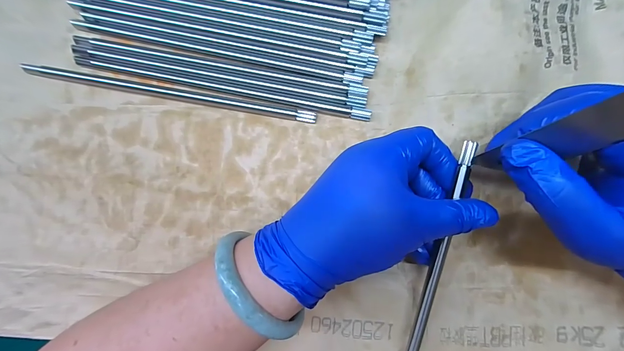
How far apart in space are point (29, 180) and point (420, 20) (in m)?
0.319

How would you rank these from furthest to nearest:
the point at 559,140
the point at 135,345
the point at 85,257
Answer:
the point at 85,257 → the point at 135,345 → the point at 559,140

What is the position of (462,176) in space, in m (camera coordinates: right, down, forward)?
(0.087, 0.000, 0.170)

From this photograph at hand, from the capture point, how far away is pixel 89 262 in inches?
8.68

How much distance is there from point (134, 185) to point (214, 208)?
0.212 feet

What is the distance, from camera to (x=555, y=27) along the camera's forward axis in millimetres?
193

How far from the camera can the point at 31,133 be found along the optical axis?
232 millimetres

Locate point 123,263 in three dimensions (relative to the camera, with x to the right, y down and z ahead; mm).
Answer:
(-140, 65, 219)

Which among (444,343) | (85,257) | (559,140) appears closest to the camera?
(559,140)

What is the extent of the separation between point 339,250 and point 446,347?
11.9 cm

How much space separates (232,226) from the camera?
0.210 m

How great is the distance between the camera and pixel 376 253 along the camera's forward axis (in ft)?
0.487

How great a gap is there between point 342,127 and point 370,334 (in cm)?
14.5

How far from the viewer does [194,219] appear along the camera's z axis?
8.30 inches

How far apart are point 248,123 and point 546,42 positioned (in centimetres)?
20.6

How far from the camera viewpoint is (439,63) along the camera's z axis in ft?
0.642

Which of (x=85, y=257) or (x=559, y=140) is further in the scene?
(x=85, y=257)

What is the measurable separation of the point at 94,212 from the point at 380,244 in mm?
211

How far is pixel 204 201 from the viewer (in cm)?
21.4

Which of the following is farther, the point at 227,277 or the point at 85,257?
the point at 85,257

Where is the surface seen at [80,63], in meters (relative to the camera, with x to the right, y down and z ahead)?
(-0.185, -0.090, 0.236)

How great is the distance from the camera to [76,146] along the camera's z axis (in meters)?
0.227

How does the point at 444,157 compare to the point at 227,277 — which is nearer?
the point at 227,277
